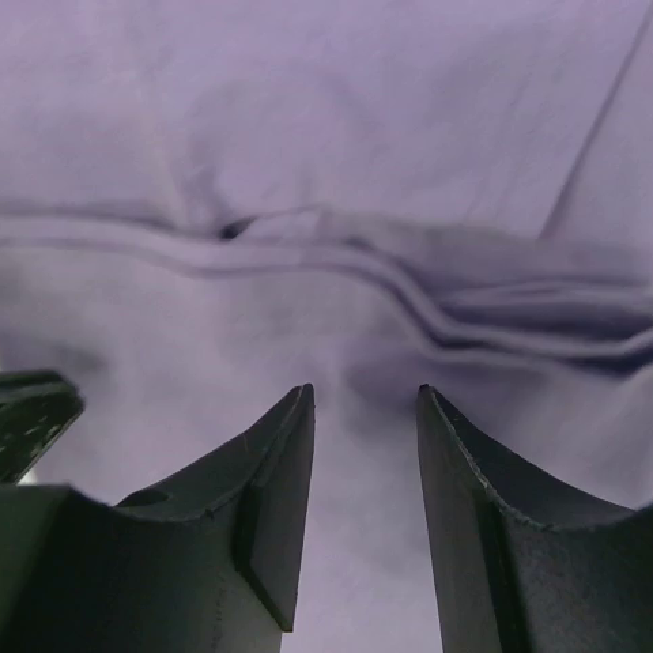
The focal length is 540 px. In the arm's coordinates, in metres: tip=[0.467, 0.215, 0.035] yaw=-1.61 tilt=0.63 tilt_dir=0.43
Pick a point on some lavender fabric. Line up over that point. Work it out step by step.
Lavender fabric: at (444, 180)
Going straight down, the gripper lands at: (381, 377)
Error right in the image ≈ 0.018 m
Error up in the image ≈ 0.058 m
Image right, in the arm's axes = (cos(yaw), sin(yaw)) = (cos(-1.61), sin(-1.61)) = (-0.039, -0.999)
Image up, in the arm's axes = (-sin(yaw), cos(yaw)) = (0.999, -0.039)
Move = error right × image right + error up × image up = 0.018 × (-0.039, -0.999) + 0.058 × (0.999, -0.039) = (0.057, -0.020) m
New position = tip + move = (0.467, 0.215) + (0.057, -0.020) = (0.524, 0.195) m
Length of the move = √(0.057² + (-0.020)²) = 0.060 m
Already lined up (within 0.02 m)? 0.060 ≥ 0.02, so no
